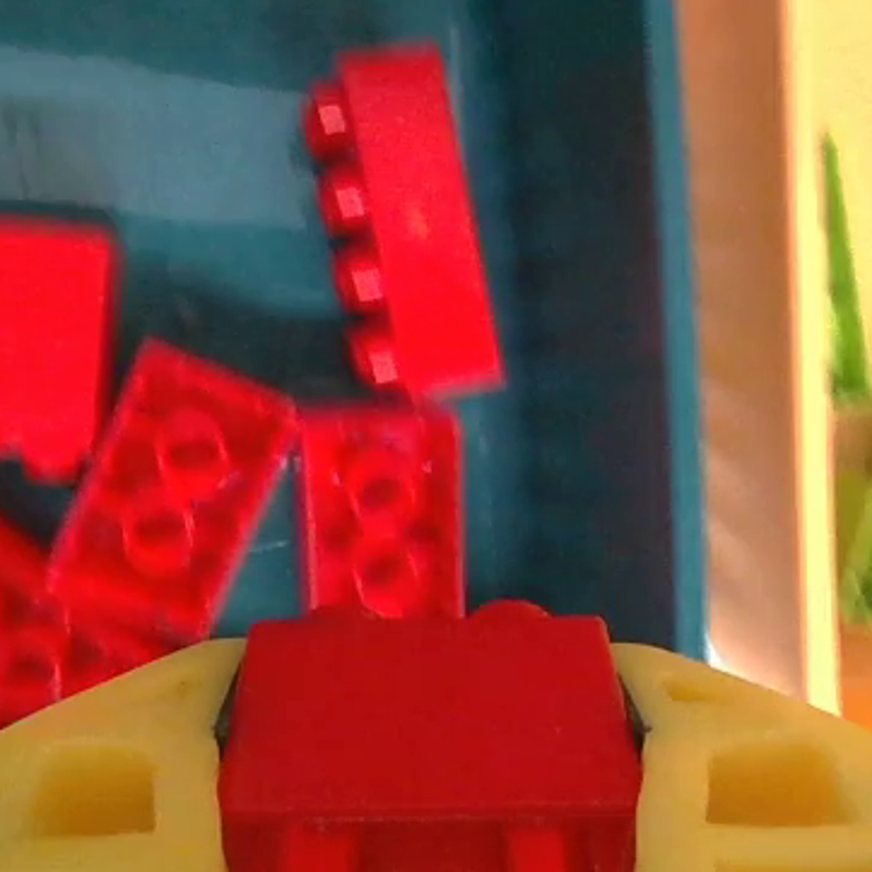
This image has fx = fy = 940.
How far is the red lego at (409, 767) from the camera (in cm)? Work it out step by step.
Actual size ≈ 3.0 cm
Edge pixels: (222, 767), (639, 767)
Apparent size = 639 - 222 = 417 px
Depth = focal length · actual size / apparent size = 940 · 3.0 / 417 = 6.8 cm
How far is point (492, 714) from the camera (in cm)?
7.0
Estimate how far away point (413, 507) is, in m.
0.187
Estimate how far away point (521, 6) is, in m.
0.191
